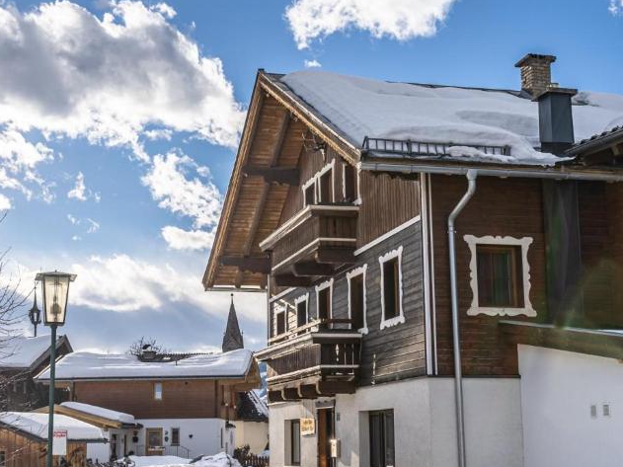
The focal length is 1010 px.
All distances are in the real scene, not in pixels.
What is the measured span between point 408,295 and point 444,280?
101 centimetres

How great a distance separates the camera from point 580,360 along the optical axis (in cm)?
1589

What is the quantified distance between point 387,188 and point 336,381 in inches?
162

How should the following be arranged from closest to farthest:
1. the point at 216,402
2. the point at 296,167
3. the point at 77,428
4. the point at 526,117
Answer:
the point at 526,117
the point at 296,167
the point at 77,428
the point at 216,402

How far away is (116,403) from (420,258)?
44408 mm

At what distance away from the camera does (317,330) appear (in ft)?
69.0

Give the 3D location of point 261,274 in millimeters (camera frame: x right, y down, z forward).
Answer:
(-1543, 1270, 30746)

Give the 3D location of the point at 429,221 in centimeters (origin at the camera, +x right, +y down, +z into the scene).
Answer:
(211, -21, 1803)

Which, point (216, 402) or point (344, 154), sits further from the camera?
point (216, 402)

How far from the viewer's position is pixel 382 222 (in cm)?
2021

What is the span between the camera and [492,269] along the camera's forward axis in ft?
60.6

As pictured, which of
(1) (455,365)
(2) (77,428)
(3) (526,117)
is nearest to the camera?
(1) (455,365)

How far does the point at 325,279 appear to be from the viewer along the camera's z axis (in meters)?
23.8

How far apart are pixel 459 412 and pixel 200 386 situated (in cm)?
4354

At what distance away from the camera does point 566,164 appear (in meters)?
18.3

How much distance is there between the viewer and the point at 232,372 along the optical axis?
59.0m

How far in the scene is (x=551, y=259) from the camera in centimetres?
1860

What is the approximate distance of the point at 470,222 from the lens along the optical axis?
18.3 m

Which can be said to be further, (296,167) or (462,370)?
(296,167)

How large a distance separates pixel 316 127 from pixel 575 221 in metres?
5.45

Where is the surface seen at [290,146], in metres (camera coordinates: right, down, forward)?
(-0.54, -2.25, 26.13)

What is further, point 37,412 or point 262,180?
point 37,412

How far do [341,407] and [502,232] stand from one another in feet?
19.2
